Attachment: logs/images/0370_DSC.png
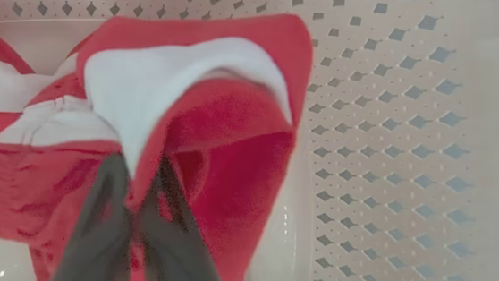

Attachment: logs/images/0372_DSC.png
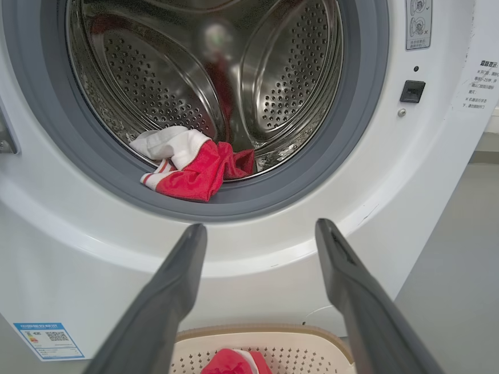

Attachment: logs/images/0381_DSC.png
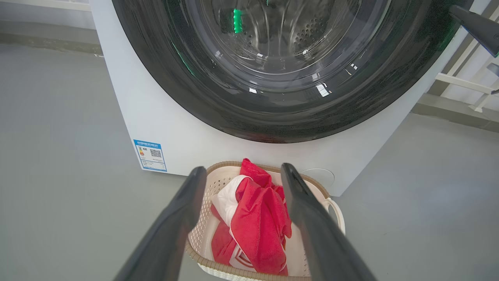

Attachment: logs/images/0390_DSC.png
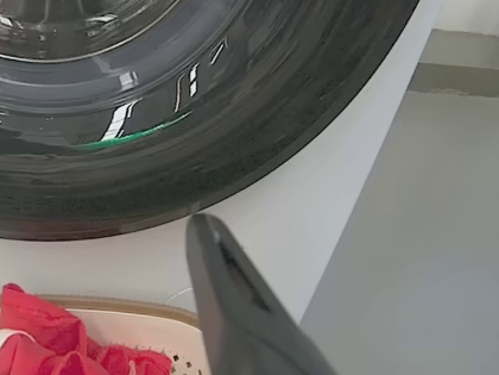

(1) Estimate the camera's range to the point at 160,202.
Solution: roughly 0.426 meters
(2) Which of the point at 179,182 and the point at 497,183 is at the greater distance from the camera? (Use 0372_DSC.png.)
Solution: the point at 497,183
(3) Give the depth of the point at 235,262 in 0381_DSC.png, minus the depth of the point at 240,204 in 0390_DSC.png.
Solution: -0.163 meters
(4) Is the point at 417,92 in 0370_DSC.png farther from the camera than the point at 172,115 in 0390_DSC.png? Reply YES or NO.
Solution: NO
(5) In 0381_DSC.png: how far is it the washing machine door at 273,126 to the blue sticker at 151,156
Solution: roughly 0.316 meters
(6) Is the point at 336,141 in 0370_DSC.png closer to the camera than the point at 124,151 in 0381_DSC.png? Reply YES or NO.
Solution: YES
